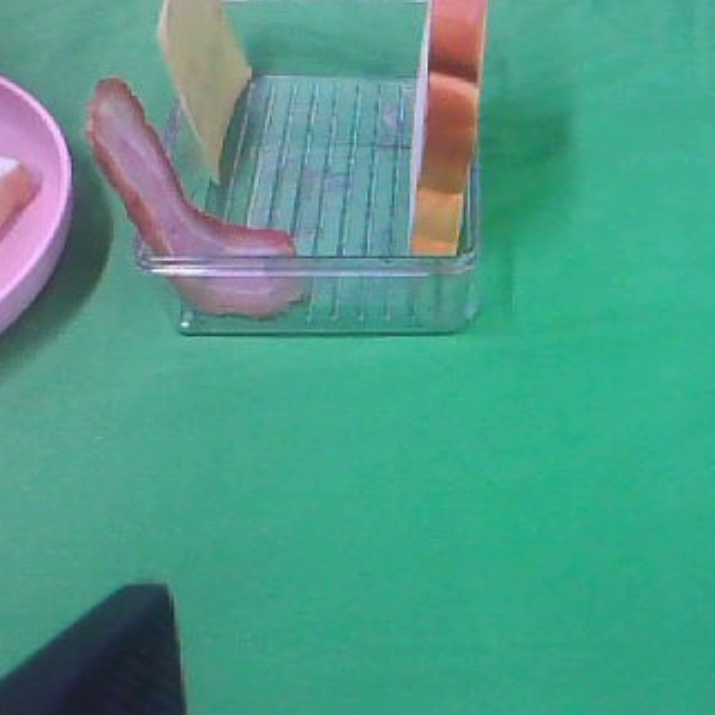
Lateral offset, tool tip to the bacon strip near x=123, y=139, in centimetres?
Left: 13.5 centimetres

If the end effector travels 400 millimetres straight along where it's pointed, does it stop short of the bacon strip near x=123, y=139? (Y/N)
N

